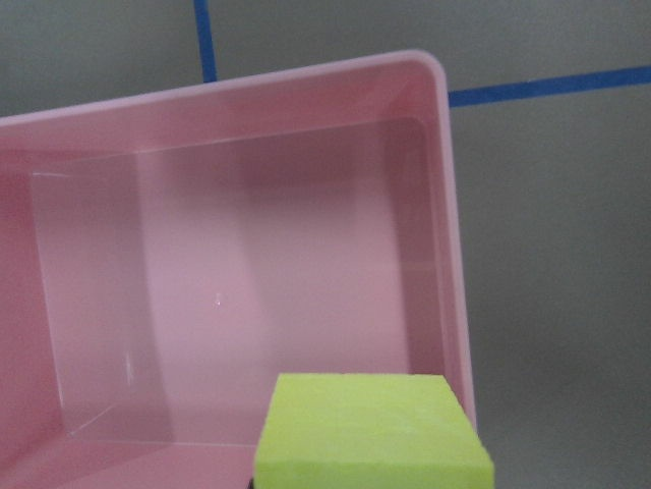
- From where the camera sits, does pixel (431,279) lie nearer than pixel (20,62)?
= Yes.
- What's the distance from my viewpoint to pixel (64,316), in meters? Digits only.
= 0.346
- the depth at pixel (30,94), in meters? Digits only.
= 0.337
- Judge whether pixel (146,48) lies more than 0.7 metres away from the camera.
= No.
